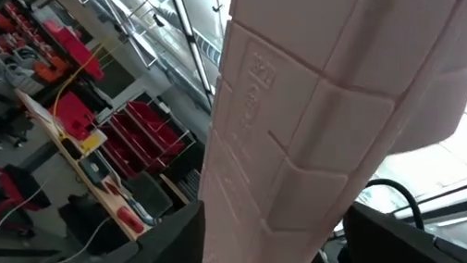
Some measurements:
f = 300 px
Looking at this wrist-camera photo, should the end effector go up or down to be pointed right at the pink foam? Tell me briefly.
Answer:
Up, in the camera frame.
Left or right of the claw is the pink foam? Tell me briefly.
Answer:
Right, judging by the image.
